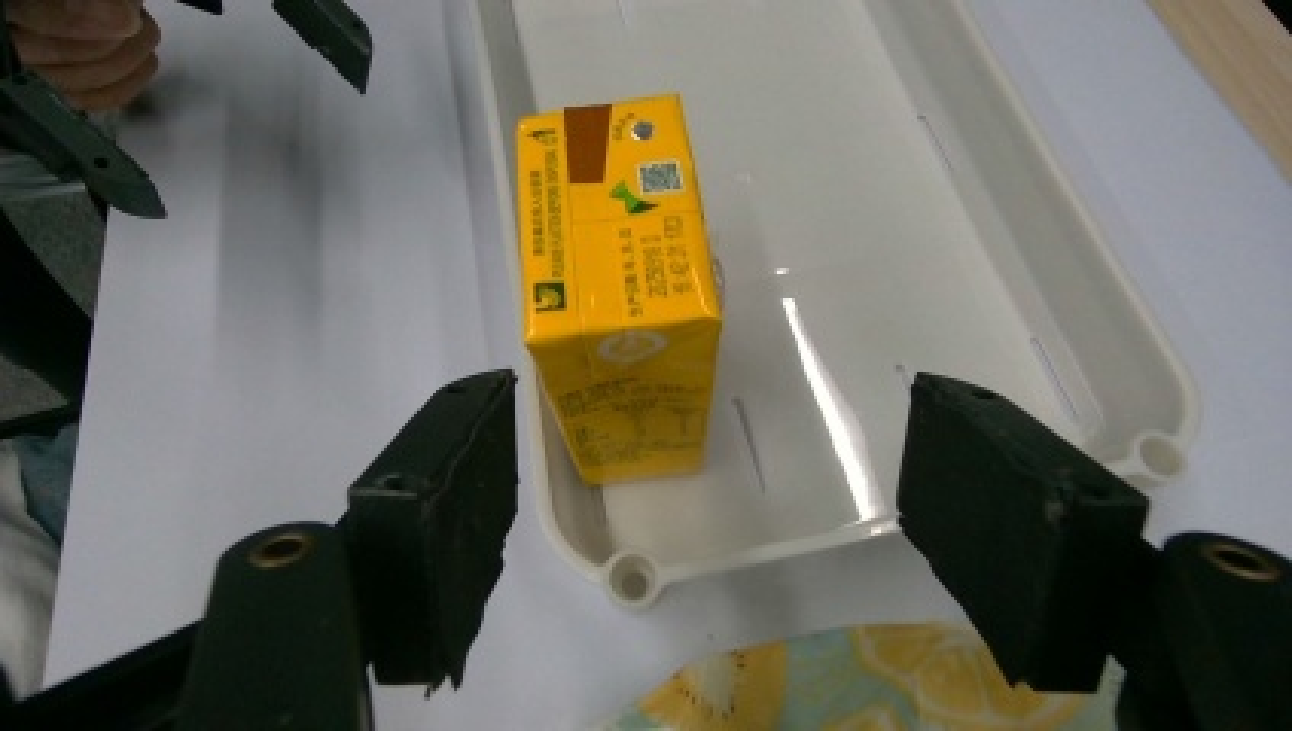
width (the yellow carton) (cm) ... 4
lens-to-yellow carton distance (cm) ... 14
